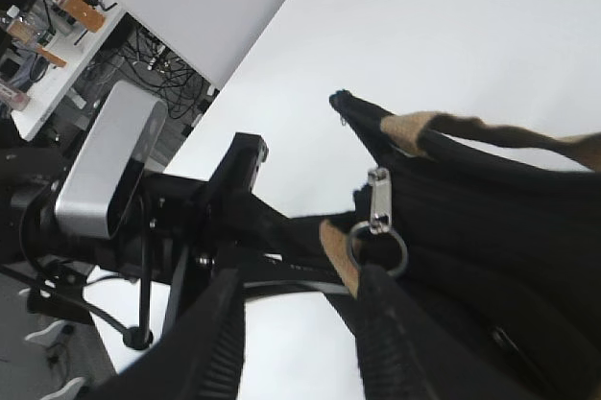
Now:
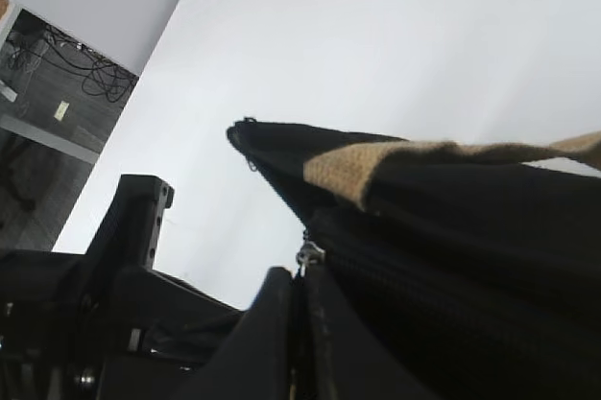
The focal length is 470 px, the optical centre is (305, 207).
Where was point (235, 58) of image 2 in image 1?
[308, 77]
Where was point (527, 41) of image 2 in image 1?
[561, 77]
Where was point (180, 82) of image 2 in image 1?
[256, 95]
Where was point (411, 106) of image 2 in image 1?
hidden
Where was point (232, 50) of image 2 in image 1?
[306, 71]
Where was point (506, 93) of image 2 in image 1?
[539, 118]
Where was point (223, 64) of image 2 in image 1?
[296, 82]
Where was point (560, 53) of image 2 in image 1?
[587, 88]
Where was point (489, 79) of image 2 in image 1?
[526, 106]
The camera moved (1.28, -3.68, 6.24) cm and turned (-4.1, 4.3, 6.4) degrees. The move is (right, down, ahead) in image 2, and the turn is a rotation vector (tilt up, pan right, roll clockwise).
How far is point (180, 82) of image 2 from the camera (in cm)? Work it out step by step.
Match in image 1: (256, 95)
Lens distortion: small
Corrected for the turn = (256, 95) rotated by (4.1, -4.3, -6.4) degrees = (204, 66)
Shift in x = 204 - 180 = 24 px
Pixels from centre = 204 - 305 = -101 px
Depth = (focal length * move right - pixels from centre * move ahead) / shift = (470 * 1.28 - (-101) * 6.24) / 24 = (601.6 - (-630.24)) / 24 = 1231.84 / 24 = 51.3 cm
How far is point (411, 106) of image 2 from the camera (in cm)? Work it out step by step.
Match in image 1: hidden, so can't triangulate
Depth: about 32.0 cm
